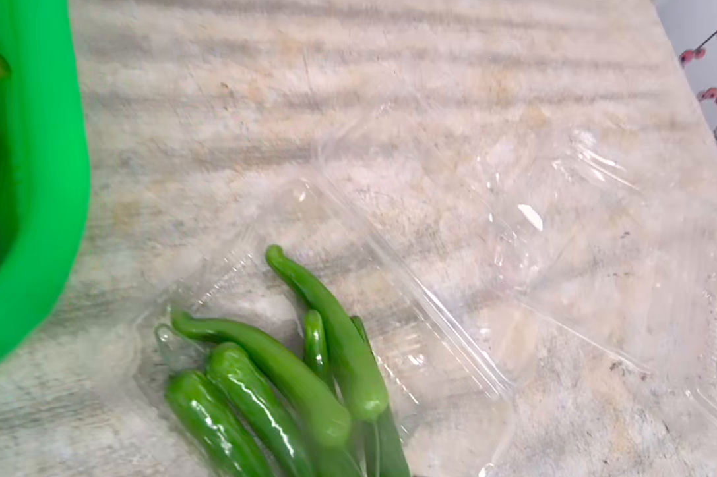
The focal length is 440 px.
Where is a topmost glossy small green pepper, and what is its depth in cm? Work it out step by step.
Location: (354, 366)
Edge pixels: (295, 262), (378, 415)
Size in pixels = √((378 − 295)² + (415 − 262)²) = 174 px
Actual size ≈ 8.8 cm
Depth = focal length × actual size / size in pixels = 440 × 8.8 / 174 = 22.3 cm
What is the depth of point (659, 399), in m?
0.353
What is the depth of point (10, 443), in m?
0.191
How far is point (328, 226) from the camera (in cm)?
28.1
